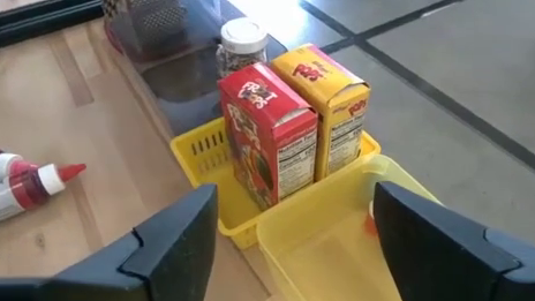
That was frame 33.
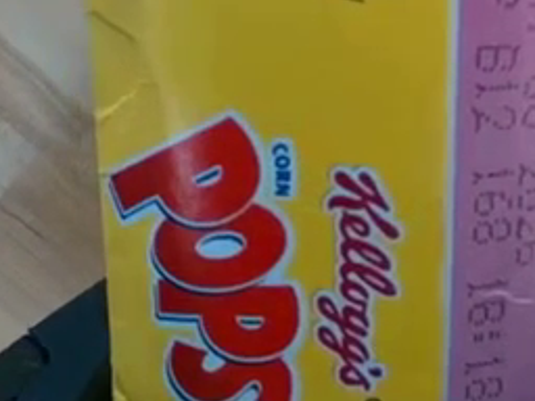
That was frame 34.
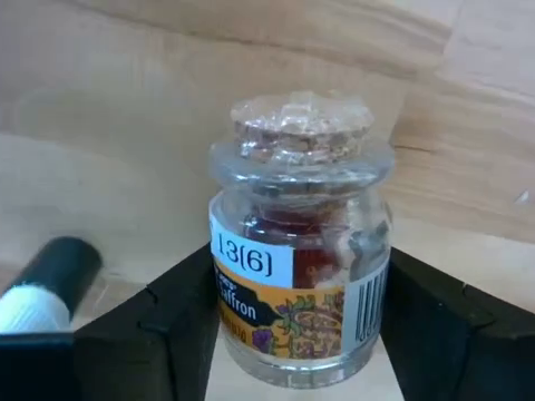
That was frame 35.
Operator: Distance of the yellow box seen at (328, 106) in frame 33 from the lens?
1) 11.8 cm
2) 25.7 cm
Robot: 2
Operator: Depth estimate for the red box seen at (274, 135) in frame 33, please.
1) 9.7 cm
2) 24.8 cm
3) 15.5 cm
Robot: 2
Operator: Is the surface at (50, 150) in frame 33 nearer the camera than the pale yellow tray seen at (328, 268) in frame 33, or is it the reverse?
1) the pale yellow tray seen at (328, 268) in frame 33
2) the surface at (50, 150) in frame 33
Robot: 1
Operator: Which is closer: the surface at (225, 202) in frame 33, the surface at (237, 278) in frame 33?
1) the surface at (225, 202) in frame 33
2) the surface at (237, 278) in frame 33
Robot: 2
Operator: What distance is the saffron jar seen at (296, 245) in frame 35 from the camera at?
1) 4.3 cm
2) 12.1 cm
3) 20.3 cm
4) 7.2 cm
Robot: 4
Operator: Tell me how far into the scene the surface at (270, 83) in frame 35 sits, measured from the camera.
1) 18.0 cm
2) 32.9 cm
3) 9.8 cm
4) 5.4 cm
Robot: 3
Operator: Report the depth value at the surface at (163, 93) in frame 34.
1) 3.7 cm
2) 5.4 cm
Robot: 2
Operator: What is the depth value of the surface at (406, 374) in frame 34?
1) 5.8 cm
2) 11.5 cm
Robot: 1
